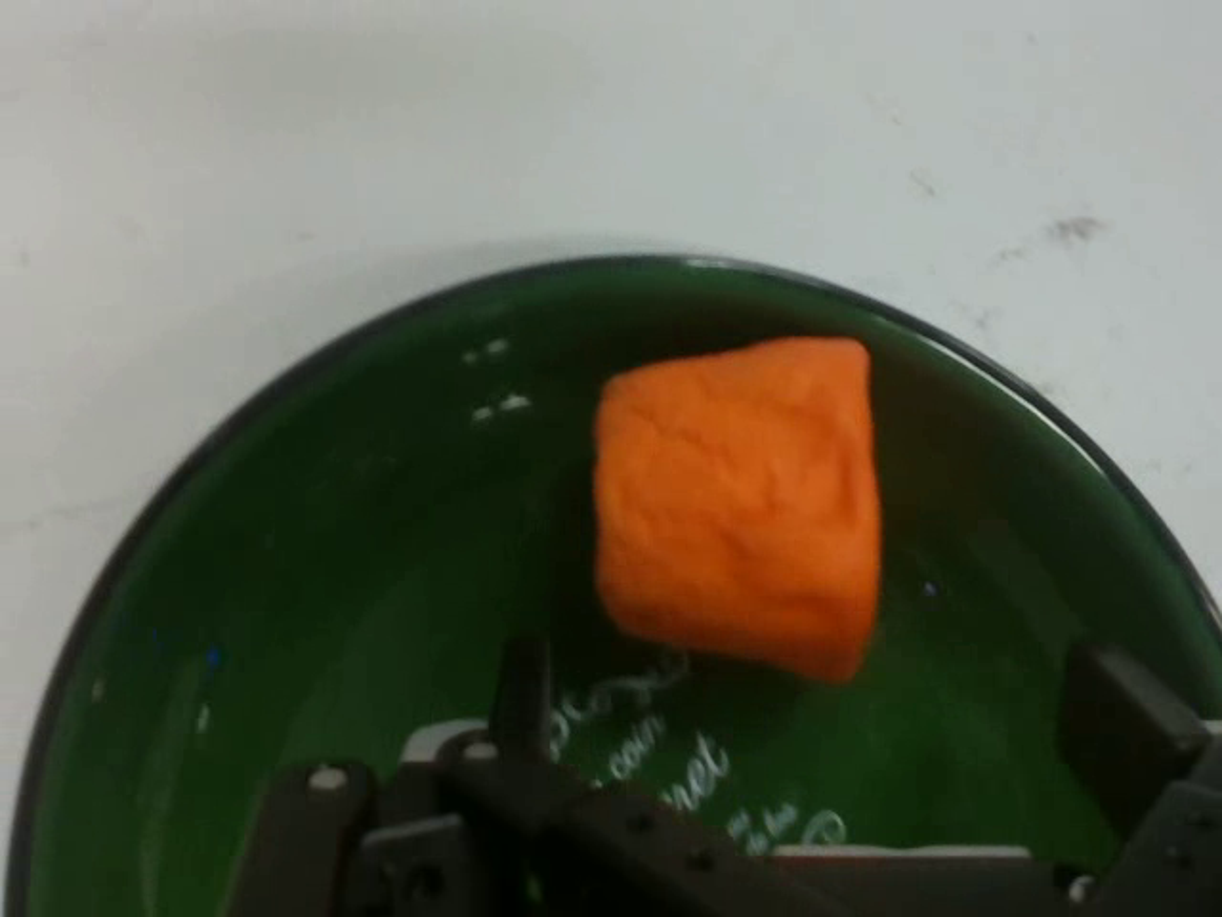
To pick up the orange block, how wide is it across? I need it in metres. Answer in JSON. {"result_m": 0.045}
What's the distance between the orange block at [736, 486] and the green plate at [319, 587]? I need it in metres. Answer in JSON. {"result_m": 0.096}
